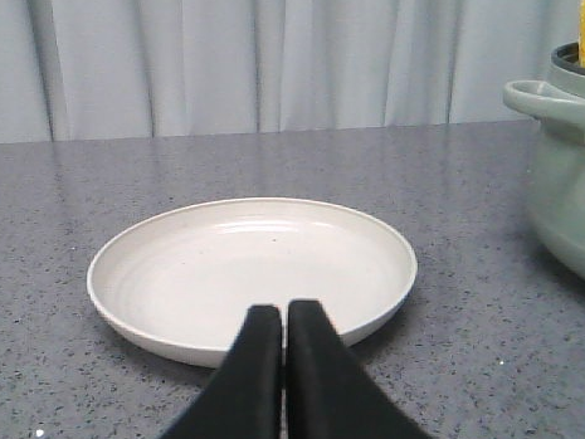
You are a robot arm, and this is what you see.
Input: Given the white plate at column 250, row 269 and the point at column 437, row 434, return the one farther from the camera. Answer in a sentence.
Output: The white plate at column 250, row 269 is deeper.
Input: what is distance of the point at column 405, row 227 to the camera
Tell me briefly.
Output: 49.8 cm or so.
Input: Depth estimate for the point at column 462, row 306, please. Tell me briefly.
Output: Looks like 38.7 cm.
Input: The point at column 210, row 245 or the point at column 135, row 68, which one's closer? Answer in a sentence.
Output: I'd say the point at column 210, row 245.
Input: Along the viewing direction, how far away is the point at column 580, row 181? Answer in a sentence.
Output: I'd estimate 36.2 cm.
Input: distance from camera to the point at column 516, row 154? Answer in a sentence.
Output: It's 66.8 cm away.
